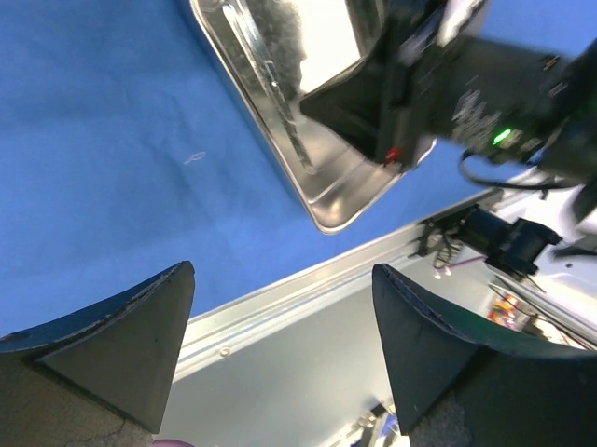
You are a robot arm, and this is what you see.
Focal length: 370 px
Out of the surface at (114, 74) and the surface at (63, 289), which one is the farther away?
The surface at (63, 289) is more distant.

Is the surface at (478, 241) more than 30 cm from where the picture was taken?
yep

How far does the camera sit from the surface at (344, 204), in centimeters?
I'd say 35.4 cm.

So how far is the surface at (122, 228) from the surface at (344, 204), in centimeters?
About 19.6 cm.

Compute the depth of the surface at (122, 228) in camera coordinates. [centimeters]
25.8 cm, roughly.

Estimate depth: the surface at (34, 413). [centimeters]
Its depth is about 6.1 cm.

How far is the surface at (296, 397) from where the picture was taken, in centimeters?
That's 55.3 cm.

